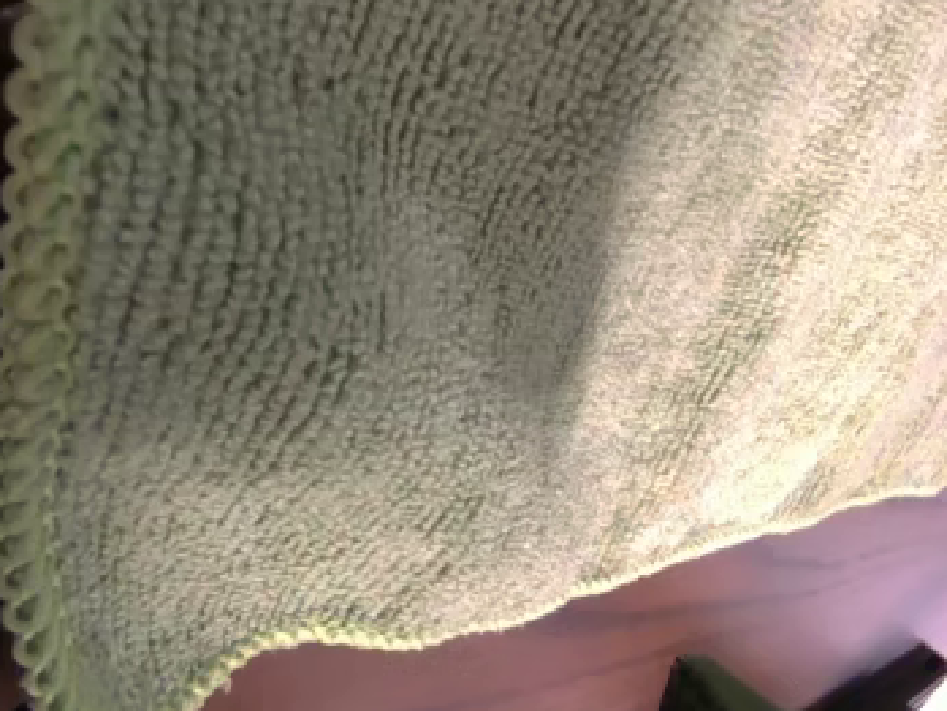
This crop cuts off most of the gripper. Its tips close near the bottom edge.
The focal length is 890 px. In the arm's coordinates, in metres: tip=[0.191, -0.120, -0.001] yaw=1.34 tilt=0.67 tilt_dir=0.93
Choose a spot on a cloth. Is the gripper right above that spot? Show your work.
Cloth: pixel (579, 218)
Going straight down, the gripper lands at: (317, 615)
Offset right in the image ≈ 0.038 m
Offset up in the image ≈ 0.039 m
Image right, in the arm's axes = (cos(yaw), sin(yaw)) = (cos(1.34), sin(1.34)) = (0.229, 0.973)
Image up, in the arm's axes = (-sin(yaw), cos(yaw)) = (-0.973, 0.229)
Move = offset right × image right + offset up × image up = 0.038 × (0.229, 0.973) + 0.039 × (-0.973, 0.229) = (-0.029, 0.046) m
Goal = tip + move = (0.191, -0.120) + (-0.029, 0.046) = (0.162, -0.074) m
Distance to move = √((-0.029)² + 0.046²) = 0.054 m
Lined up (within 0.02 m)? 0.054 ≥ 0.02, so no
